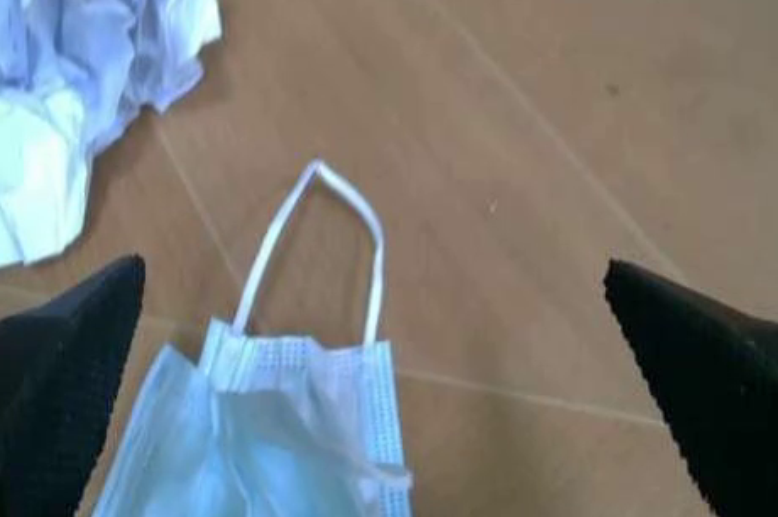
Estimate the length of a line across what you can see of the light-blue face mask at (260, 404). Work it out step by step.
Physical size ≈ 10.0 cm
Opposite edges: (130, 417), (394, 392)
Apparent size = √((394 − 130)² + (417 − 392)²) = 265 px
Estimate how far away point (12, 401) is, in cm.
7.3
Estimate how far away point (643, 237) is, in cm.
23.9
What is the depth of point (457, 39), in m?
0.282
